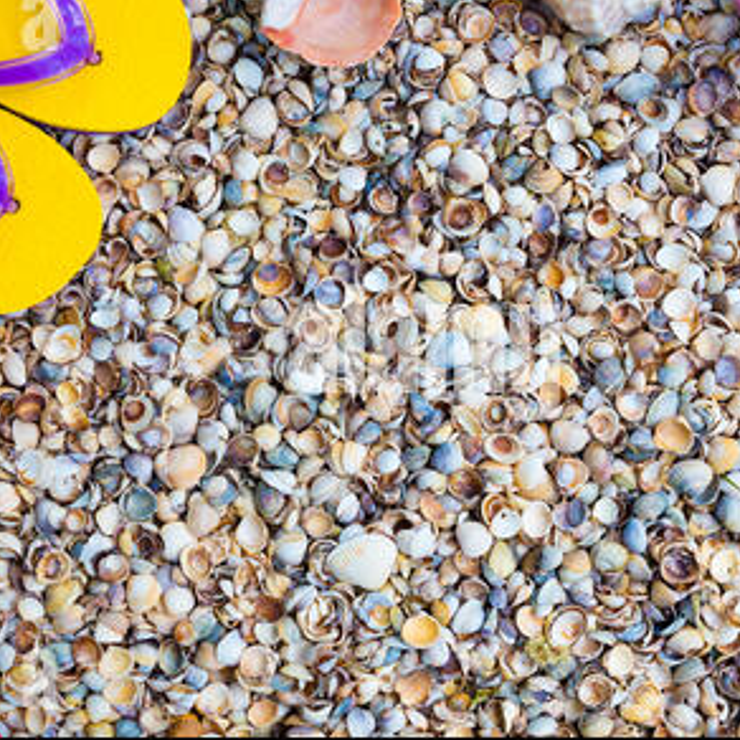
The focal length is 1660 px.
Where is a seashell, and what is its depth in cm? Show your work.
Location: (363, 561)
Opposite edges: (328, 566), (396, 556)
Apparent span = √((396 − 328)² + (566 − 556)²) = 69 px
True span ≈ 3.4 cm
Distance from the camera = focal length × true span ÷ apparent span = 1660 × 3.4 ÷ 69 = 81.8 cm
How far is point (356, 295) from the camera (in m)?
0.83
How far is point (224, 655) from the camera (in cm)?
81.8
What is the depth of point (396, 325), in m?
0.83
